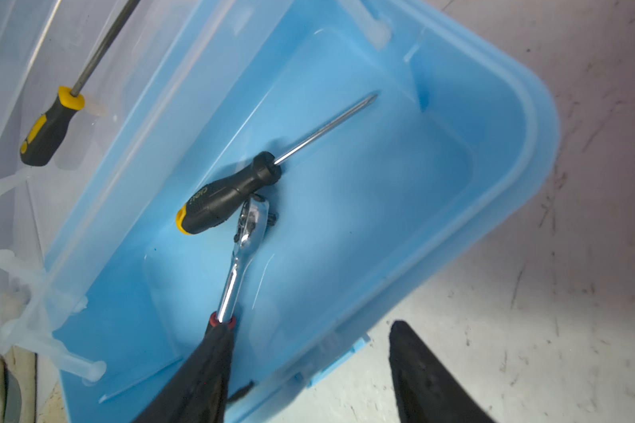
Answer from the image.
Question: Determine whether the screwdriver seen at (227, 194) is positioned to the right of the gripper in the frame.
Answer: No.

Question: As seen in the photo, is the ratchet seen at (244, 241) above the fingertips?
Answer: Yes.

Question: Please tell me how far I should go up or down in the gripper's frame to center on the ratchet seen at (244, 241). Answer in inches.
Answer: Down 1 inch.

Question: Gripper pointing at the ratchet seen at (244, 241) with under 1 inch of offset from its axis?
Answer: No.

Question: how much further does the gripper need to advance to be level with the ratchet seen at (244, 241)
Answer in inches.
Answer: 3 inches.

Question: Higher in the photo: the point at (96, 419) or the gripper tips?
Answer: The gripper tips are higher in the photo.

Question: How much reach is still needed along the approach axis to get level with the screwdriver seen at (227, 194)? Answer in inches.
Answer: 4 inches.

